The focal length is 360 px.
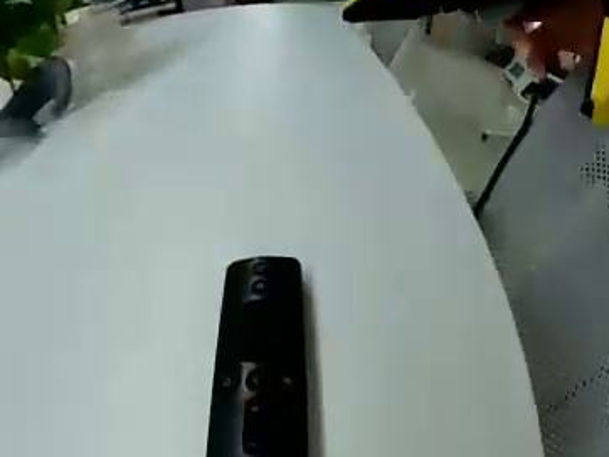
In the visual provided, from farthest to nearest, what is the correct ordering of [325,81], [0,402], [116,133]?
[325,81], [116,133], [0,402]

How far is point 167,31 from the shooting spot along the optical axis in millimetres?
812

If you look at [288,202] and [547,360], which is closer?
[547,360]

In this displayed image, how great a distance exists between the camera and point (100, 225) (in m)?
0.217

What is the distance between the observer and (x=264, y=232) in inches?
8.23

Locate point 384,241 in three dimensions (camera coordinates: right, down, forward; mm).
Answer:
(47, 6, 208)

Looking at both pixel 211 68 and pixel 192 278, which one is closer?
pixel 192 278

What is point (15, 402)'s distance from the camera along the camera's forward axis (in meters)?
0.121

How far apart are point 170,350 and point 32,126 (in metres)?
0.379

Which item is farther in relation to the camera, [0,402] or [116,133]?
[116,133]

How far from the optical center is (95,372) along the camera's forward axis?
0.139 metres

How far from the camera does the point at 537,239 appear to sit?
189 mm

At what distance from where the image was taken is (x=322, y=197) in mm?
235

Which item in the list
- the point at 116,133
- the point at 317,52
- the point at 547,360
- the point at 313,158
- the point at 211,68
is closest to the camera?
the point at 547,360

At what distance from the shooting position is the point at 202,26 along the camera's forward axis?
80.3 centimetres

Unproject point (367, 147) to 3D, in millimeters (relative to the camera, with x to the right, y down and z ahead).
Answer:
(53, -70, 289)

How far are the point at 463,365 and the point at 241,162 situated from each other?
0.205 meters

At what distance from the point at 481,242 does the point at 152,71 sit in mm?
514

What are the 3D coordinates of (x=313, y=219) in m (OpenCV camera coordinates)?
(0.006, -0.006, 0.219)

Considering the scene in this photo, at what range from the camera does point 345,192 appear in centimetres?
24.1

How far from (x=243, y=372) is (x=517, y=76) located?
2025mm

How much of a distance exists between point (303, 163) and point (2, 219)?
26.5 centimetres

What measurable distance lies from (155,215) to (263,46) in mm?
465
